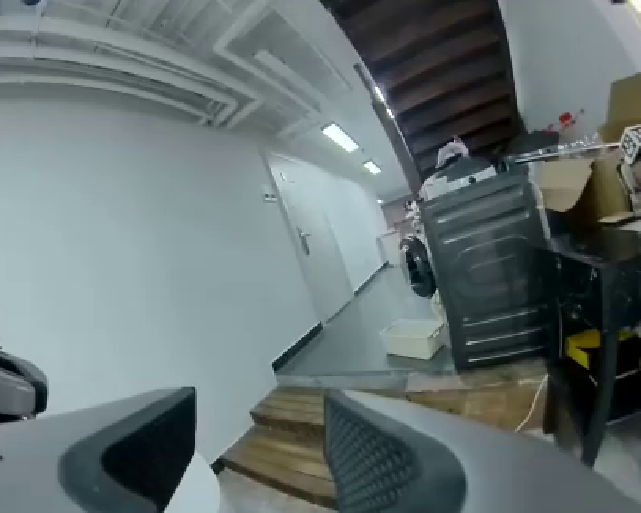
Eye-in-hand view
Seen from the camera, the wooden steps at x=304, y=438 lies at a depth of 116.4 cm.
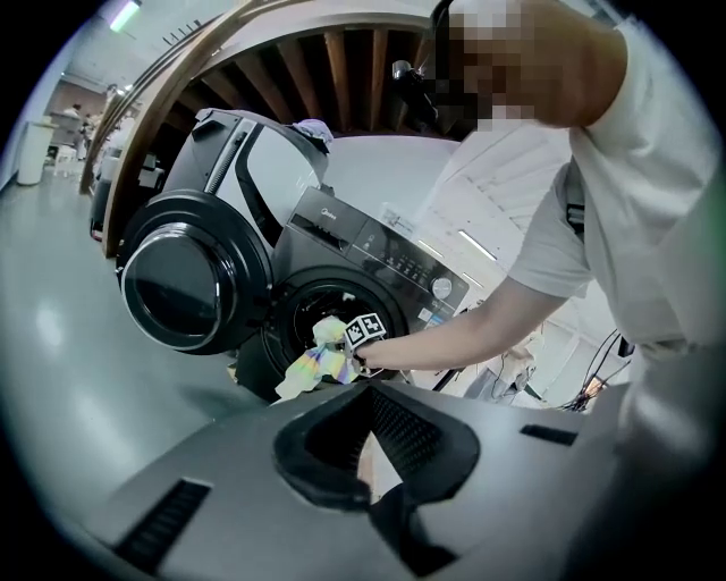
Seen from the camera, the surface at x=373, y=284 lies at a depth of 49.2 cm.
